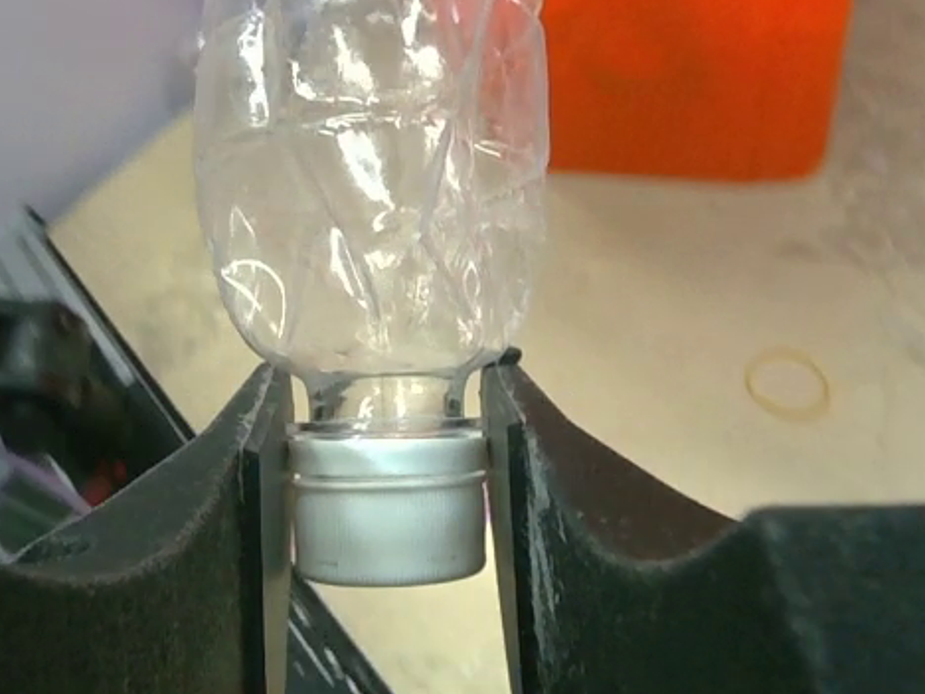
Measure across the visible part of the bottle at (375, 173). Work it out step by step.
Actual span ≈ 5.6 cm
Endpoints: (196, 173), (542, 173)
Apparent span = 542 − 196 = 346 px
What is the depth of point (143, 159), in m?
0.83
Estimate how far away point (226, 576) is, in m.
0.09
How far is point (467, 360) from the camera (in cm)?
13.1
